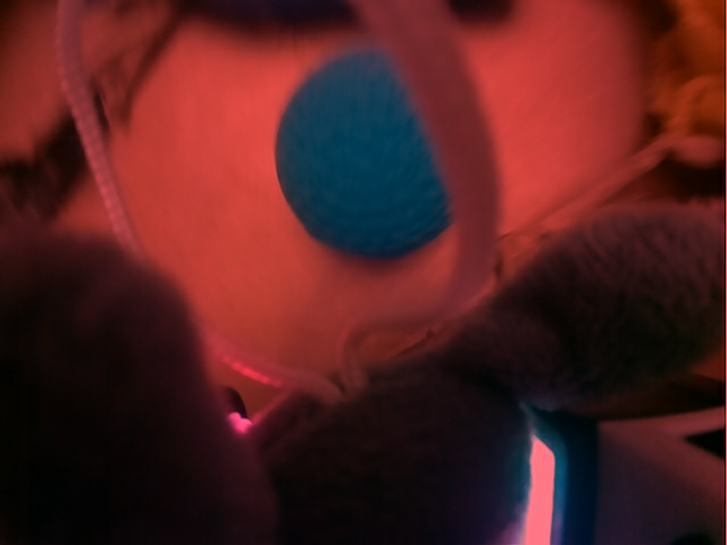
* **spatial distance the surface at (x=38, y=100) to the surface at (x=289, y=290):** 10 cm
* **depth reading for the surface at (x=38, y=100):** 10 cm
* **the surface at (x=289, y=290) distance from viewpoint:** 11 cm
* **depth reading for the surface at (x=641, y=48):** 9 cm
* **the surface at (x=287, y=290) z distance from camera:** 11 cm
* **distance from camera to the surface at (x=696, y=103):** 7 cm
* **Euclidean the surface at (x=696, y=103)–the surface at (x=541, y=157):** 4 cm
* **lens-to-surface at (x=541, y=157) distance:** 10 cm
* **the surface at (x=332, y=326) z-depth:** 11 cm
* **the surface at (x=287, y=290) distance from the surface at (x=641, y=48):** 12 cm
